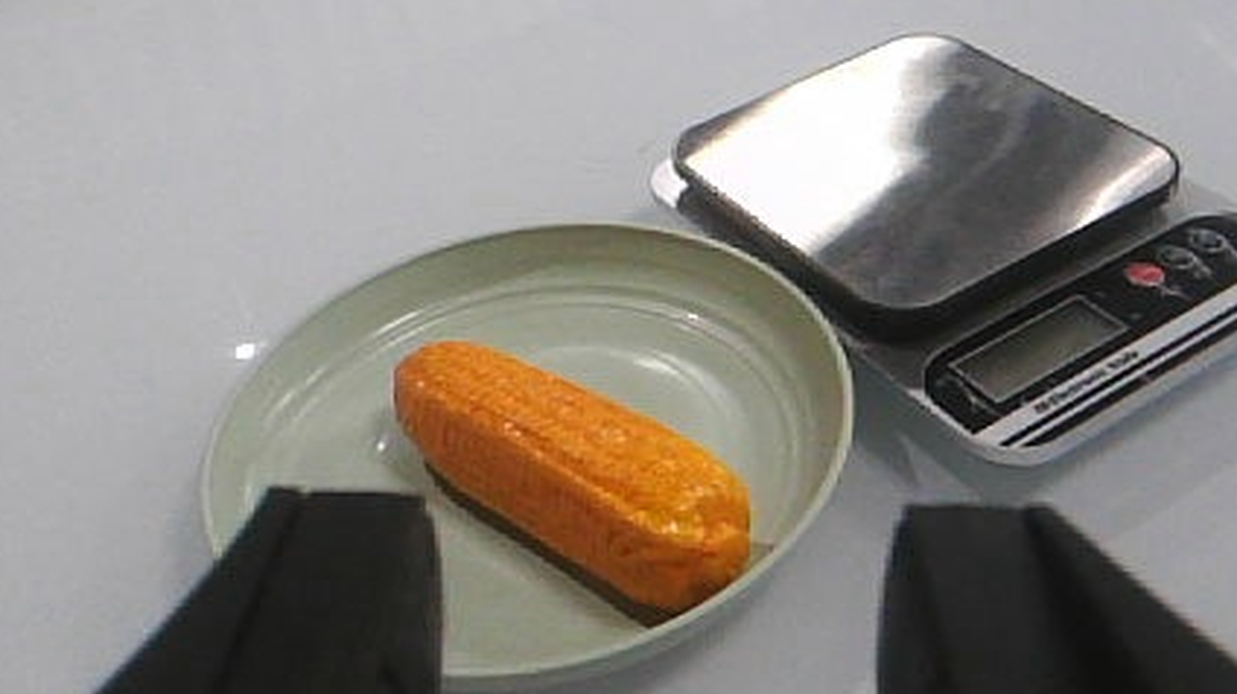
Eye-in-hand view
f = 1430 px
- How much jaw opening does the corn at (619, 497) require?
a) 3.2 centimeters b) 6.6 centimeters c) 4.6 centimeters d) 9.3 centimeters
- c) 4.6 centimeters
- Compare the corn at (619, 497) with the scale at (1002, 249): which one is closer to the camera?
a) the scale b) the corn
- b) the corn
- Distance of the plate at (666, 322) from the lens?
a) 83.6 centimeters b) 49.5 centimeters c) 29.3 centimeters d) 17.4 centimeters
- b) 49.5 centimeters
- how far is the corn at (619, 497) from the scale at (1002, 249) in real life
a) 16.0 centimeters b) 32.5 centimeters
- a) 16.0 centimeters
